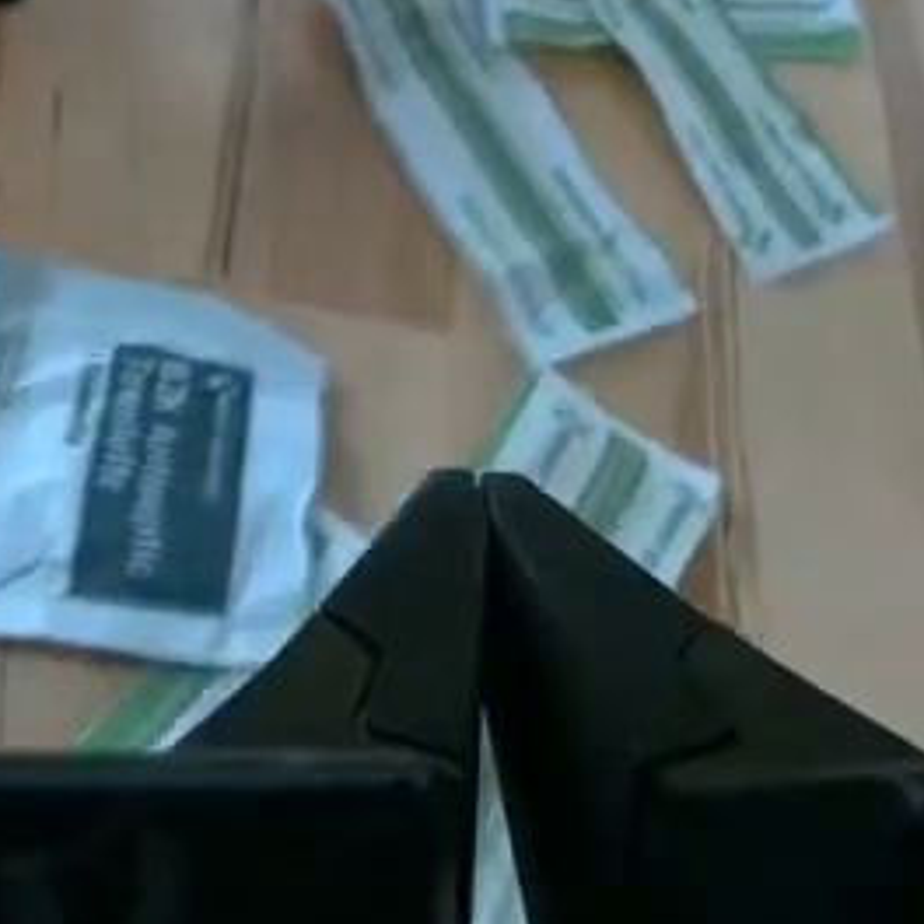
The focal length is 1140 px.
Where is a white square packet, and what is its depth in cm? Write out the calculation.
Pixel: (96, 453)
Edge pixels: (63, 639), (143, 284)
Span in pixels = sqrt((143 - 63)**2 + (639 - 284)**2) = 364 px
Actual span ~ 5.2 cm
Distance from the camera = focal length * actual span / span in pixels = 1140 * 5.2 / 364 = 16.3 cm
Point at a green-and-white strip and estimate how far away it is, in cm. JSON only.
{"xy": [600, 460], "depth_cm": 17.2}
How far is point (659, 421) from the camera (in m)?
0.18
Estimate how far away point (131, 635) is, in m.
0.14
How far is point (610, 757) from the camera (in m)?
0.07
